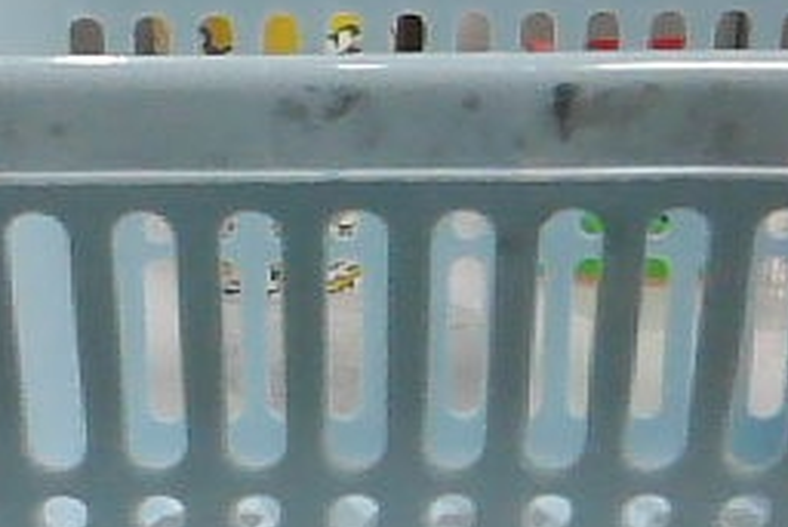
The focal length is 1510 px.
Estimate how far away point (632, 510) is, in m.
0.295
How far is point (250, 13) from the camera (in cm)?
44.5
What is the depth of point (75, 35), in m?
0.446
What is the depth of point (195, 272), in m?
0.273
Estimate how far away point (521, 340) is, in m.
0.278
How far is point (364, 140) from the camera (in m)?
0.241
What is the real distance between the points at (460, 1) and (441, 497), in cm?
20.3
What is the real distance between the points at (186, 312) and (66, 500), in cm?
4.6
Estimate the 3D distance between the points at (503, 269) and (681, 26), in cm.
20.7
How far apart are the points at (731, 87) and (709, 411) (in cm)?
6.9
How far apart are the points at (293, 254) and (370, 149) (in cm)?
3.5
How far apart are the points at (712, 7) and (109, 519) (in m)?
0.255
